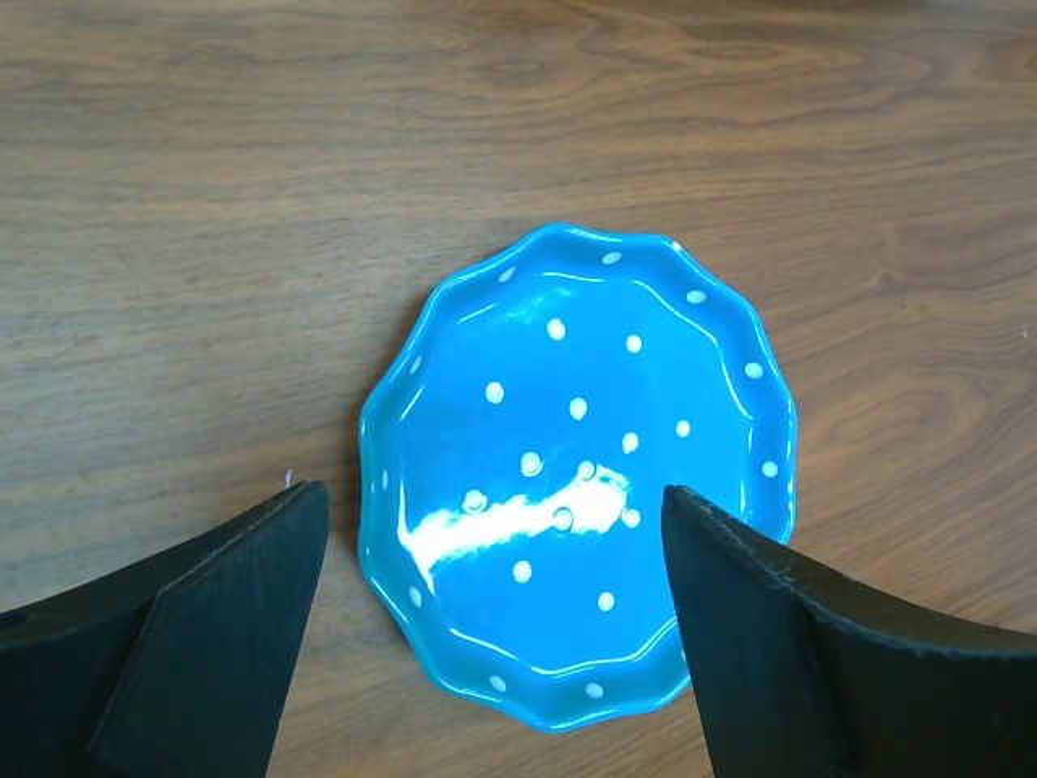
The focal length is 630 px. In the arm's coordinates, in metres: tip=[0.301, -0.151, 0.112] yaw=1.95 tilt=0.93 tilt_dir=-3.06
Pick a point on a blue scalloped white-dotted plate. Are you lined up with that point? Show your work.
Blue scalloped white-dotted plate: pixel (577, 373)
Spot straight below the gripper: (413, 469)
Offset right in the picture: about 0.066 m
Offset up in the picture: about 0.037 m
Picture right, in the arm's axes = (cos(yaw), sin(yaw)) = (cos(1.95), sin(1.95)) = (-0.370, 0.929)
Picture up, in the arm's axes = (-sin(yaw), cos(yaw)) = (-0.929, -0.370)
Move = offset right * picture right + offset up * picture up = 0.066 * (-0.370, 0.929) + 0.037 * (-0.929, -0.370) = (-0.059, 0.048) m
Target = tip + move = (0.301, -0.151) + (-0.059, 0.048) = (0.242, -0.103) m
Length of the move = sqrt((-0.059)^2 + 0.048^2) = 0.076 m
Lined up (within 0.02 m)? 0.076 >= 0.02, so no
